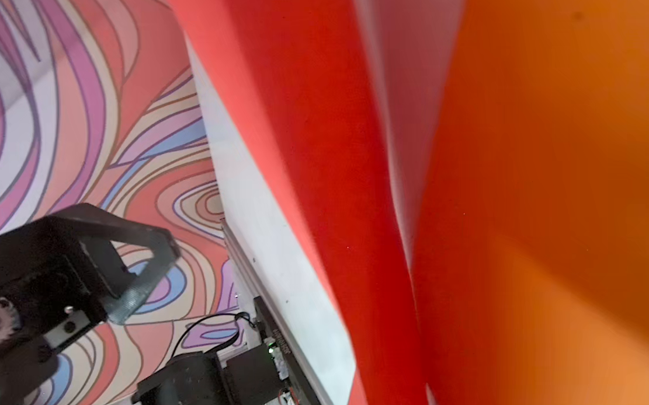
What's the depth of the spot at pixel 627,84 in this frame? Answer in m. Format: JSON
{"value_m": 0.073}
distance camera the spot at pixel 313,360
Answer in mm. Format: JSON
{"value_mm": 390}
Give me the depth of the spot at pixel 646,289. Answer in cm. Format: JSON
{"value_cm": 8.0}
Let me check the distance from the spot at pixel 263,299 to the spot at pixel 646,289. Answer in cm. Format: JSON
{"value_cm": 51.0}
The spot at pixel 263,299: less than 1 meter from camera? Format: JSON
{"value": true}
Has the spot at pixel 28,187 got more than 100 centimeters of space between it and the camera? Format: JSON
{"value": false}
